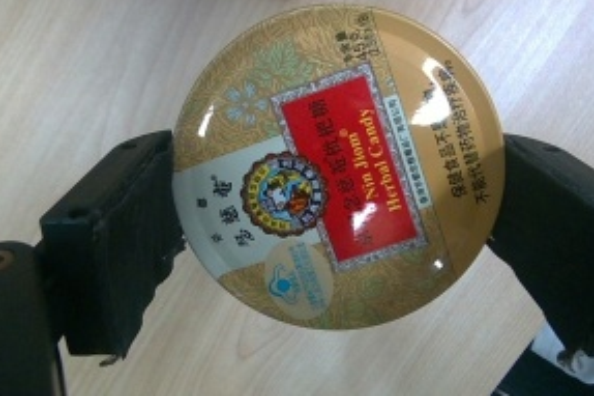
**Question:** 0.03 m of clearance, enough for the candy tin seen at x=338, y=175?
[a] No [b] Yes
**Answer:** [a]

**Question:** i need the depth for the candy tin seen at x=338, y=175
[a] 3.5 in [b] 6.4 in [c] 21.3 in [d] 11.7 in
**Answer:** [a]

